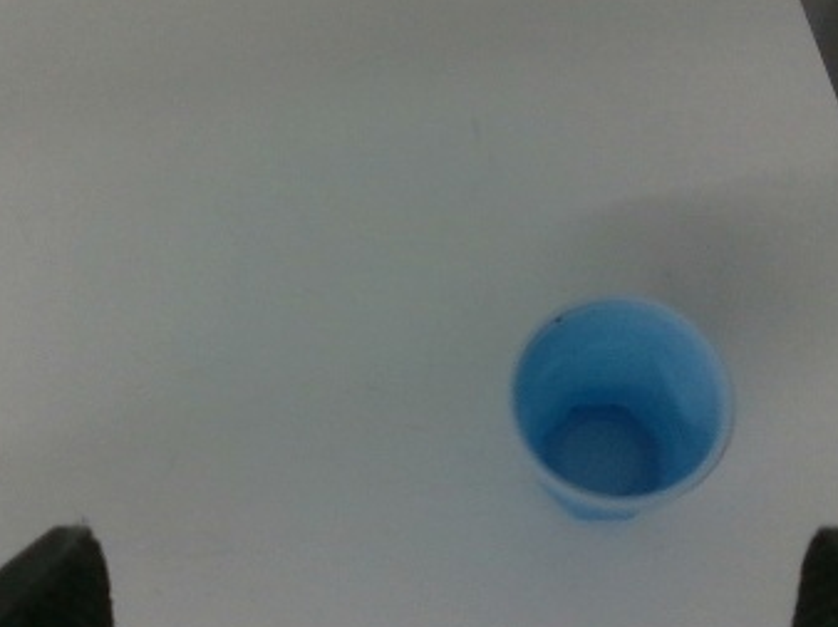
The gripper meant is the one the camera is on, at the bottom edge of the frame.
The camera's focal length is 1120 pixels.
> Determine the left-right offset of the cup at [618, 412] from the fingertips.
0.082 m right
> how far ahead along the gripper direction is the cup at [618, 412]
0.291 m
